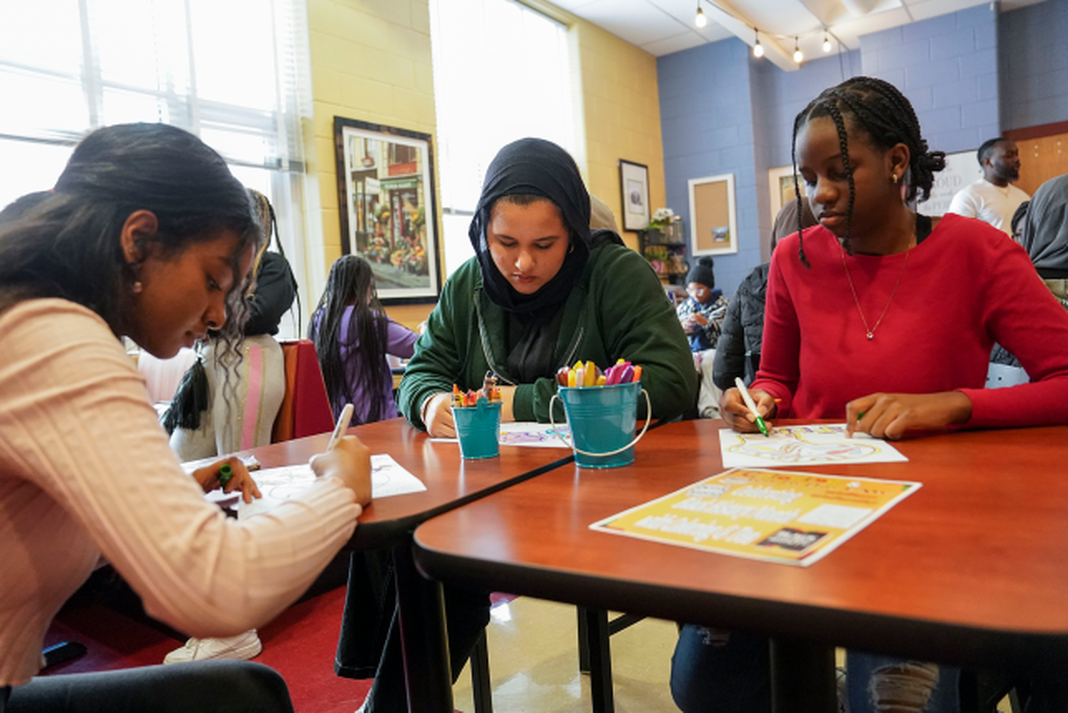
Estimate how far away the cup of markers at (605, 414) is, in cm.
100.8
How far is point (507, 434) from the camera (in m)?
1.310
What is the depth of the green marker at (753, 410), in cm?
118.5
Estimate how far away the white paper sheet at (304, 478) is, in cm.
104.4
